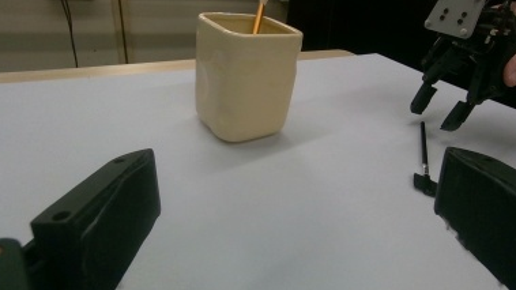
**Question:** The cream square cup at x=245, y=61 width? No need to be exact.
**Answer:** 10 cm.

